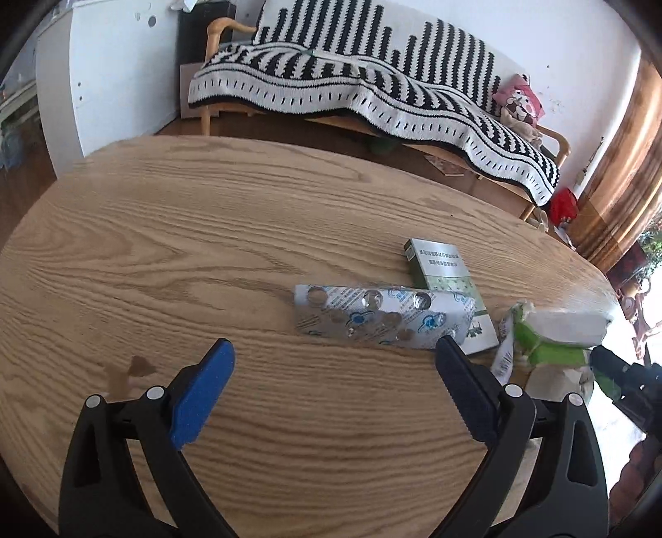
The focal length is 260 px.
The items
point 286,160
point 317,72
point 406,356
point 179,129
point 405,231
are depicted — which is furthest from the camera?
point 179,129

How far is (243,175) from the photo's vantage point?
231 mm

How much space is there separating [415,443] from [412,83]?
1.11 metres

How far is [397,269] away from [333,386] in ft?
0.35

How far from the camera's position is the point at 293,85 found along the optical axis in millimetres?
689

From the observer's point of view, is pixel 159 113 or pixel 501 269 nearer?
pixel 501 269

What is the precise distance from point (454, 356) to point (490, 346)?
10.1 centimetres

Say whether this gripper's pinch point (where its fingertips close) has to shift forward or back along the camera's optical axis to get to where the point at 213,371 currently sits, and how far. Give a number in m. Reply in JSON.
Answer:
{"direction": "back", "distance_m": 0.045}

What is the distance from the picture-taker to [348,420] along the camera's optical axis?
0.12 m

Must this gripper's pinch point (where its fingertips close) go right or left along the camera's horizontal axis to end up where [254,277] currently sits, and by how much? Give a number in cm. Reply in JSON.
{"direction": "left", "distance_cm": 5.2}

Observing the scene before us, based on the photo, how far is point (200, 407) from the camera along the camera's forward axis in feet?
0.23

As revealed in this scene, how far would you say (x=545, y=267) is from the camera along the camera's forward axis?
27.2 cm

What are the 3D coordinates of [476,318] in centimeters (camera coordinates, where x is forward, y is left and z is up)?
(17.0, -11.0, -3.8)

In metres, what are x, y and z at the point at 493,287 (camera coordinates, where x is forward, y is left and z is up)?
(0.216, -0.160, -0.018)

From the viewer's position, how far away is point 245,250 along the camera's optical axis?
17.8cm

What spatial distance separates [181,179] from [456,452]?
323mm

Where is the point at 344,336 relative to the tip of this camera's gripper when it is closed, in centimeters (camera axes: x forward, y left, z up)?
(1.8, -0.7, -0.6)

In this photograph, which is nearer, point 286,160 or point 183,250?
point 183,250

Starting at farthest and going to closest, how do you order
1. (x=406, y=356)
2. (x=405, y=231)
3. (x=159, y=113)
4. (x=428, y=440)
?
(x=159, y=113) → (x=405, y=231) → (x=406, y=356) → (x=428, y=440)

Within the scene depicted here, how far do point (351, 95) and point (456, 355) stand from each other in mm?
868

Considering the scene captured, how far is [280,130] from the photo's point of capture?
48.52 inches

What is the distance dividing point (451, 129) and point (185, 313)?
979 millimetres

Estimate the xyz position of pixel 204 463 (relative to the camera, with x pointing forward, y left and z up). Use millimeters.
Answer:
(90, 66, -100)

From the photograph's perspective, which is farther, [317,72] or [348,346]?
[317,72]

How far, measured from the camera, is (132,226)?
0.17m

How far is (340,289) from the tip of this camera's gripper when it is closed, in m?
0.03

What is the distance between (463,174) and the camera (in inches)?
59.31
